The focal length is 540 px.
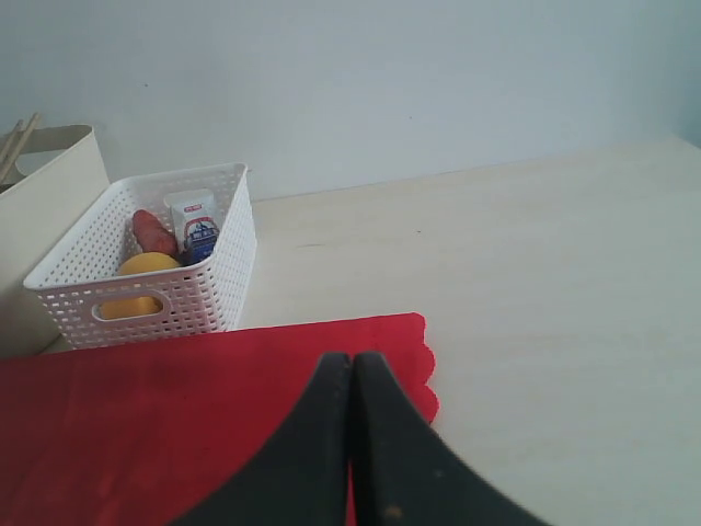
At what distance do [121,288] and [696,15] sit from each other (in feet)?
2.13

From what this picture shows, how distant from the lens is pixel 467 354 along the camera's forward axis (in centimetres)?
39.8

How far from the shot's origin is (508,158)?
2.233 ft

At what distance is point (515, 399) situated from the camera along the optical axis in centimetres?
35.7

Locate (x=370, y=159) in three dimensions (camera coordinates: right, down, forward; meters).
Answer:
(0.028, -0.103, 0.675)

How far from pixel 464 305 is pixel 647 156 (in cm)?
36.8

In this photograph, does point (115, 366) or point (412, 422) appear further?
point (115, 366)

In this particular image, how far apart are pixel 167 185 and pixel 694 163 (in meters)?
0.59

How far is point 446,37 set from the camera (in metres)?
0.60

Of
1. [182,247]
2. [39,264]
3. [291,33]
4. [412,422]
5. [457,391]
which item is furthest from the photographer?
[291,33]

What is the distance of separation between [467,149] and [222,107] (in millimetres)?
300

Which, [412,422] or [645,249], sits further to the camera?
[645,249]

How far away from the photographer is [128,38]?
59.4 cm

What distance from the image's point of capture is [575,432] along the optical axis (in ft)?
1.08

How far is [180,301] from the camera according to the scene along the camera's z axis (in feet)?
1.34

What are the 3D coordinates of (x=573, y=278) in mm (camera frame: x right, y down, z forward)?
(192, 31, 462)

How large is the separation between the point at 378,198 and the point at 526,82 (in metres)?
0.22

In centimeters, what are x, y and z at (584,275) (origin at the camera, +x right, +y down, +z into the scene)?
(20.2, 2.9, 46.5)

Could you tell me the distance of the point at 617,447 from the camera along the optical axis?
1.039 ft

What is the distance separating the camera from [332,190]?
2.261 ft

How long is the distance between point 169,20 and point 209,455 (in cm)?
45.6

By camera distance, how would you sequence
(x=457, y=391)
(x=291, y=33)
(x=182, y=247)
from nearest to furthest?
(x=457, y=391)
(x=182, y=247)
(x=291, y=33)

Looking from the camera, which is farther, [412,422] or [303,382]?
[303,382]
